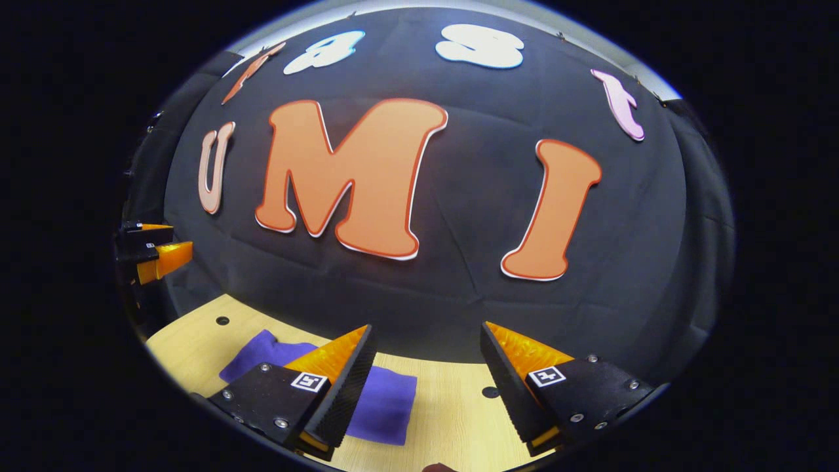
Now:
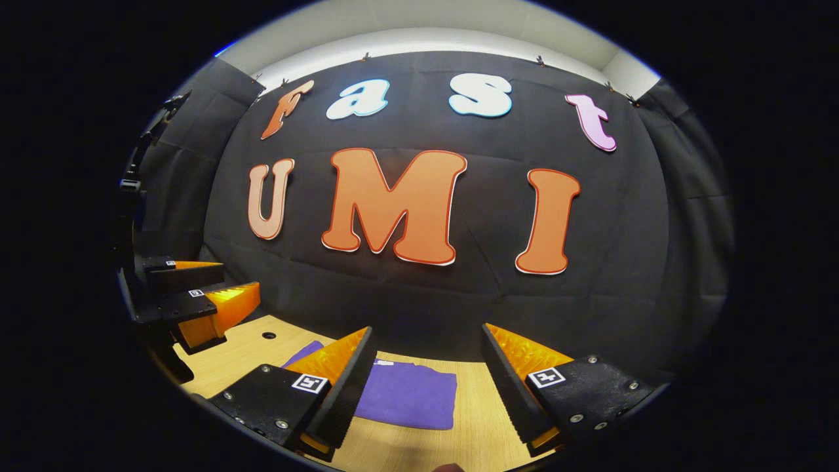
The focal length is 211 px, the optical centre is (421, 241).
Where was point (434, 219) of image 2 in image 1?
[391, 194]
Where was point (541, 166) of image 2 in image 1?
[556, 138]
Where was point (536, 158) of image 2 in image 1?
[550, 126]
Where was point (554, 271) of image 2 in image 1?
[548, 277]
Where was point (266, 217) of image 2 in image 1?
[210, 189]
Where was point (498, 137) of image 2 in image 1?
[499, 92]
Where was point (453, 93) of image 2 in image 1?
[444, 40]
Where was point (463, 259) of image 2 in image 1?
[430, 254]
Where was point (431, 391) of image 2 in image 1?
[384, 399]
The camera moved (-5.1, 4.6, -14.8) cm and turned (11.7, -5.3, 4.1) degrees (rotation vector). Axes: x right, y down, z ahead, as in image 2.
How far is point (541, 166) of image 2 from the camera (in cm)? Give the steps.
In image 1: (556, 138)
Lens distortion: too large to triangulate
Depth ~ 43.7 cm
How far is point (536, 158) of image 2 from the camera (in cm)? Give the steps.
In image 1: (550, 126)
Lens distortion: too large to triangulate
Depth ~ 43.6 cm
